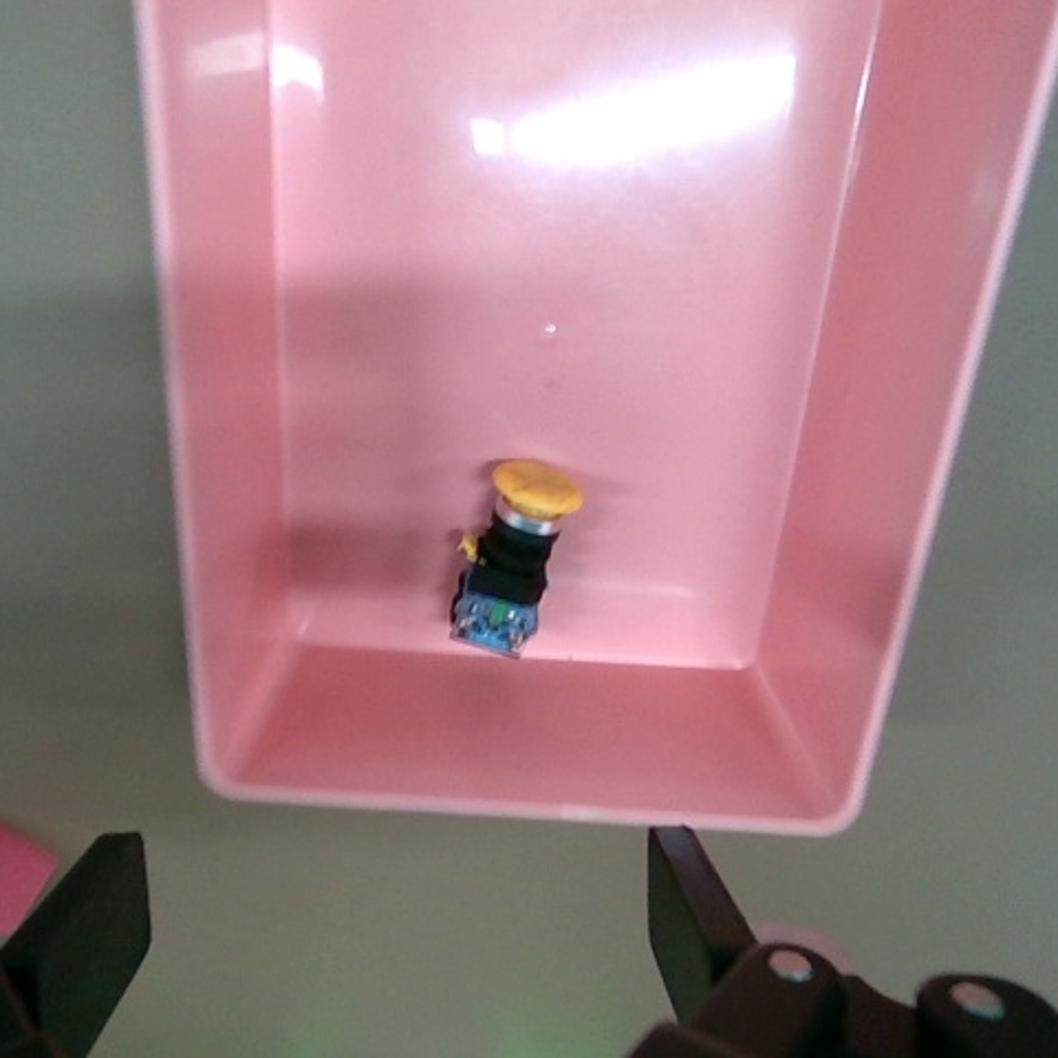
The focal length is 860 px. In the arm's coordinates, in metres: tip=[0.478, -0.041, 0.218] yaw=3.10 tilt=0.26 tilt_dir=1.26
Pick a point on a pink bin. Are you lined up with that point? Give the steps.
Pink bin: pixel (673, 252)
Going straight down, the gripper lands at: (461, 484)
Error right in the image ≈ 0.083 m
Error up in the image ≈ 0.097 m
Image right, in the arm's axes = (cos(yaw), sin(yaw)) = (cos(3.10), sin(3.10)) = (-0.999, 0.042)
Image up, in the arm's axes = (-sin(yaw), cos(yaw)) = (-0.042, -0.999)
Move = error right × image right + error up × image up = 0.083 × (-0.999, 0.042) + 0.097 × (-0.042, -0.999) = (-0.087, -0.093) m
Target = tip + move = (0.478, -0.041) + (-0.087, -0.093) = (0.391, -0.134) m
Distance to move = √((-0.087)² + (-0.093)²) = 0.127 m
Lined up (within 0.02 m)? 0.127 ≥ 0.02, so no
